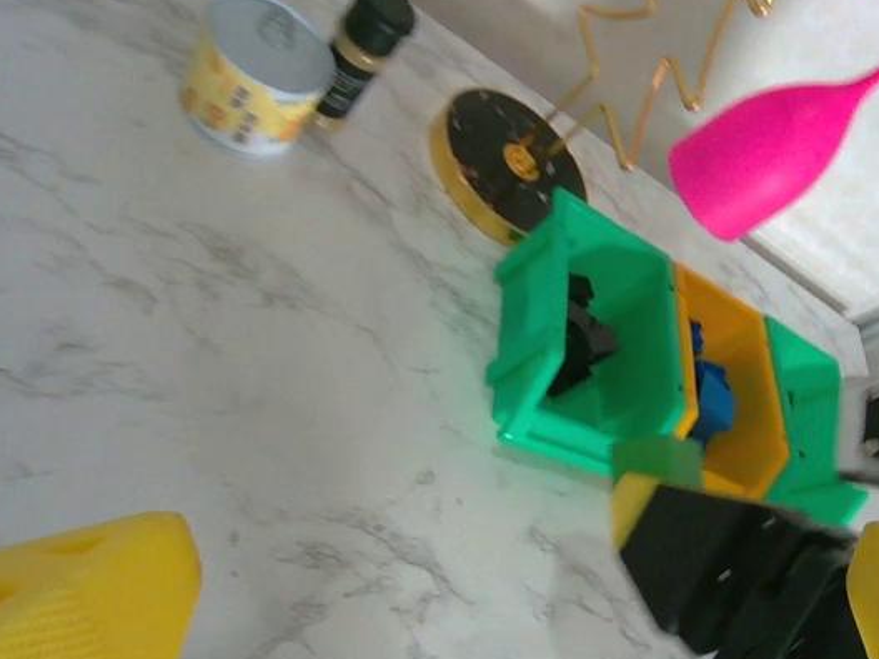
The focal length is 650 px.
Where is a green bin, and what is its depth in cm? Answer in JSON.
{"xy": [631, 396], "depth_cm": 49.0}
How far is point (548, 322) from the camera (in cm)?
41.5
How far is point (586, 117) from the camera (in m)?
0.683
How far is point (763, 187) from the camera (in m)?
0.418
